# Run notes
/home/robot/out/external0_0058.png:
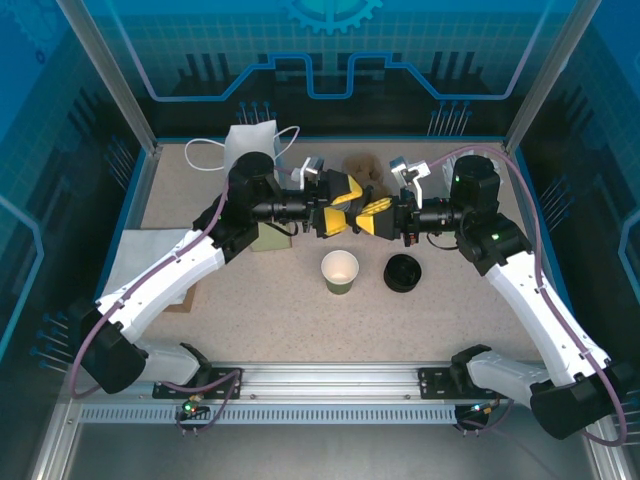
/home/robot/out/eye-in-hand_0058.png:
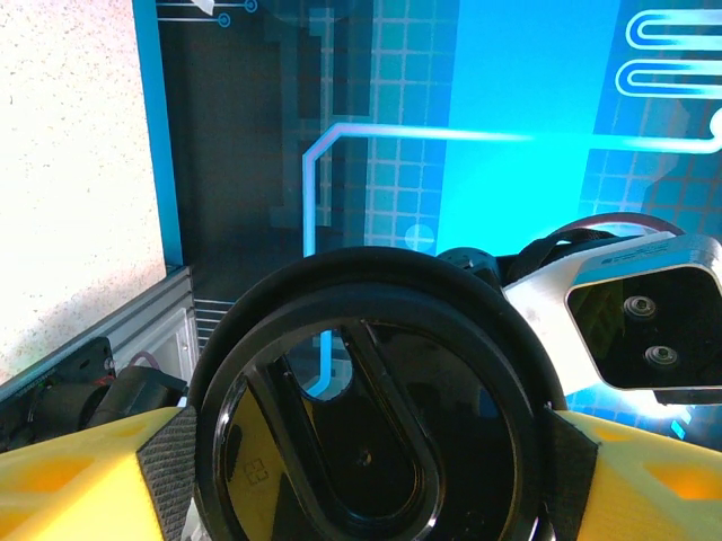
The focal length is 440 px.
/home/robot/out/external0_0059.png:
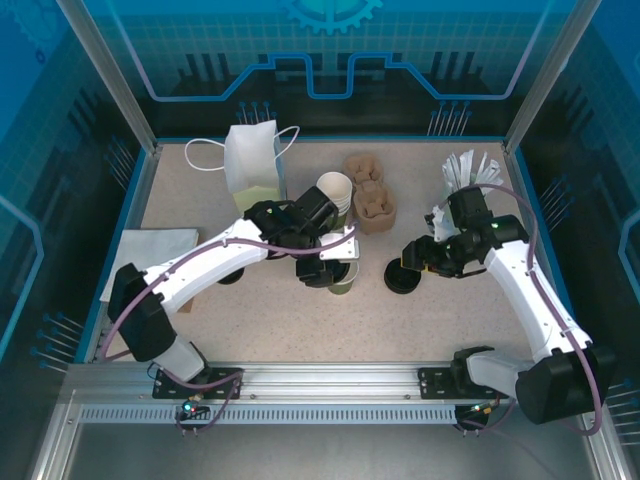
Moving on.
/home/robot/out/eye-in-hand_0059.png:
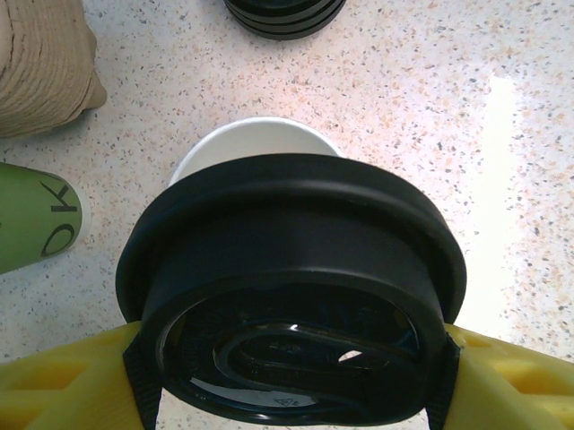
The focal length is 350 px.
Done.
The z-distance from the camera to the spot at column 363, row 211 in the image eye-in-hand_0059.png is 7.3 centimeters.
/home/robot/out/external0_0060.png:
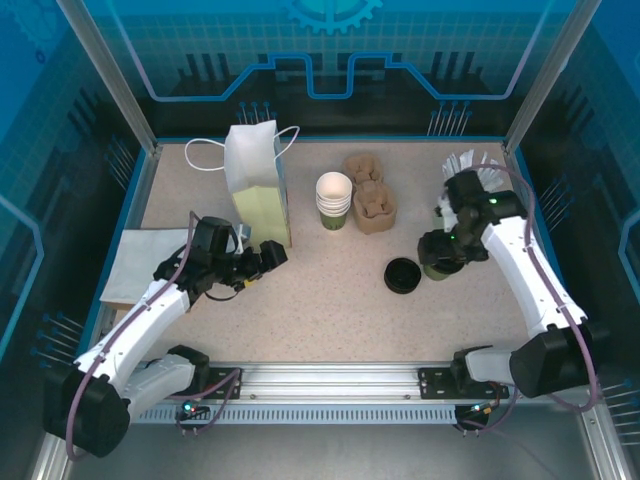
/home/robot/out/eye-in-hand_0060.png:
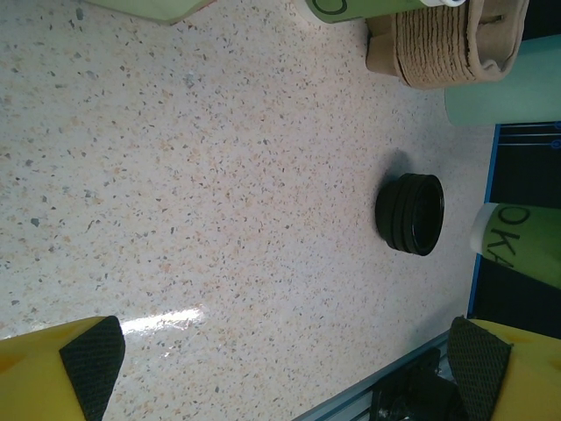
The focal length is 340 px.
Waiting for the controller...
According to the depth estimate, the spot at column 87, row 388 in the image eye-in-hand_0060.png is 7.8 centimeters from the camera.
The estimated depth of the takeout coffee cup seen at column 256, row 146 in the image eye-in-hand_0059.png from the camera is 15.4 centimeters.
